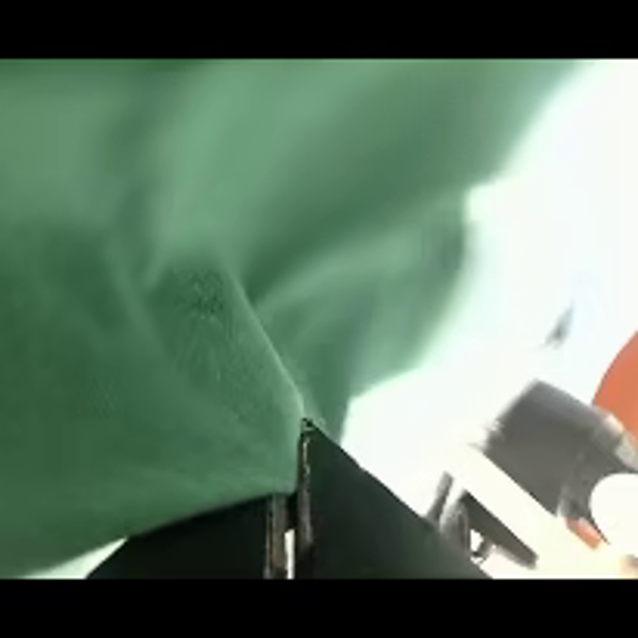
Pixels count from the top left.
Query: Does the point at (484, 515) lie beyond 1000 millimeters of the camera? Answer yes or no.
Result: No
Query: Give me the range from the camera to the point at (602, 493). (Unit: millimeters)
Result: 518 millimeters
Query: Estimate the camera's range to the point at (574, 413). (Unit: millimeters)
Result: 568 millimeters
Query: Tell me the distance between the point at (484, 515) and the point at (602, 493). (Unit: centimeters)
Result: 10.9 centimeters
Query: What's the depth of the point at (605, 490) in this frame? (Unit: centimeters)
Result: 51.7 centimeters
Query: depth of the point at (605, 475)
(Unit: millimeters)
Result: 523 millimeters
